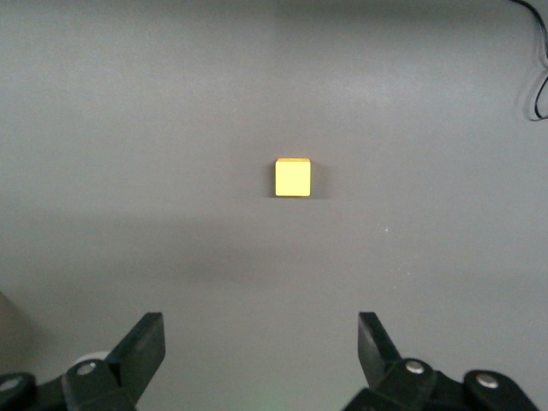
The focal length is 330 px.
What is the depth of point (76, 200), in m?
0.557
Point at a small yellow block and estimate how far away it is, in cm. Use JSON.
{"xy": [292, 170], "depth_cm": 48.2}
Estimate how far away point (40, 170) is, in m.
0.548
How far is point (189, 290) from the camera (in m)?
0.584
